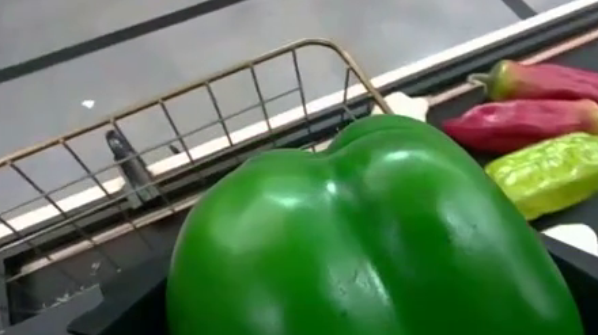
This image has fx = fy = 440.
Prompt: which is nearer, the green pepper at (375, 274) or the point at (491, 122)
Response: green pepper at (375, 274)

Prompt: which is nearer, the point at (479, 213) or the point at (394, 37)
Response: point at (479, 213)

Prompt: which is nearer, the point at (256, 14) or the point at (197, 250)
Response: point at (197, 250)

